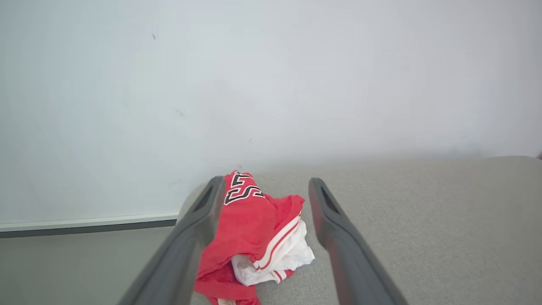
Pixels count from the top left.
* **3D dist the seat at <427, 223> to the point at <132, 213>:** 31 in.
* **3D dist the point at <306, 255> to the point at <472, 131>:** 24 in.
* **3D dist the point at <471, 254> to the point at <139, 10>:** 27 in.
